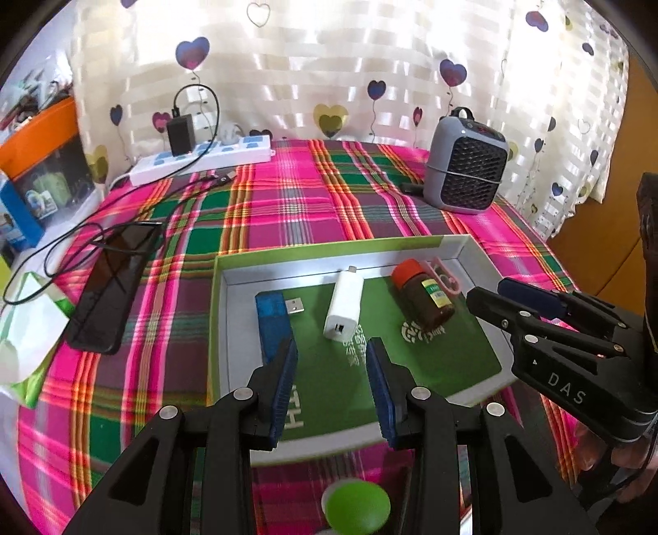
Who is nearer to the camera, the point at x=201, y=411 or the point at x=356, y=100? point at x=201, y=411
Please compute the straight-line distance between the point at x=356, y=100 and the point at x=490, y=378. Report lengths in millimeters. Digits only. 492
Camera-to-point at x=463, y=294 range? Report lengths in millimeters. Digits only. 219
